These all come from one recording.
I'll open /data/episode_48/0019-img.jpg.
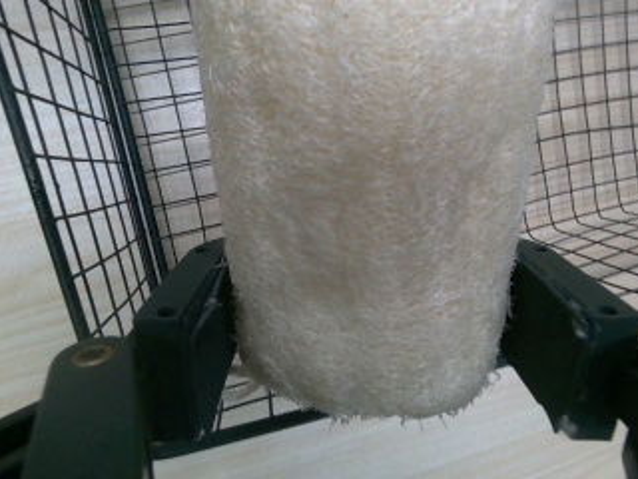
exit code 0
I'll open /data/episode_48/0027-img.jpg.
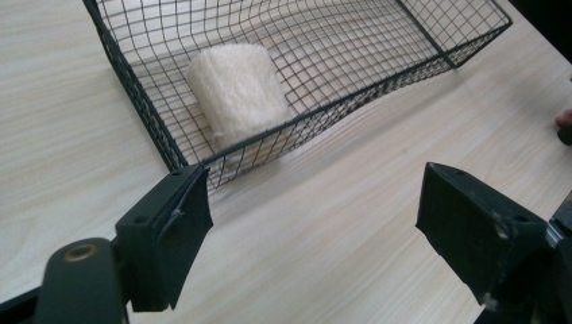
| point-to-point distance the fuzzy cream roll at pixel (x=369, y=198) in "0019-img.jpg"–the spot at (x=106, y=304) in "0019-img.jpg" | 151 mm. |
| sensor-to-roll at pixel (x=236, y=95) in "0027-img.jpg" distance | 197 mm. |
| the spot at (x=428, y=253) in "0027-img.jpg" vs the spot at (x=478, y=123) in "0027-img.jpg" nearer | The spot at (x=428, y=253) in "0027-img.jpg". |
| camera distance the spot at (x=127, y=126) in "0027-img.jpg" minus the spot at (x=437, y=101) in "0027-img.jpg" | -115 mm. |
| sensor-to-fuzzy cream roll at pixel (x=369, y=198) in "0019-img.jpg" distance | 55 mm. |
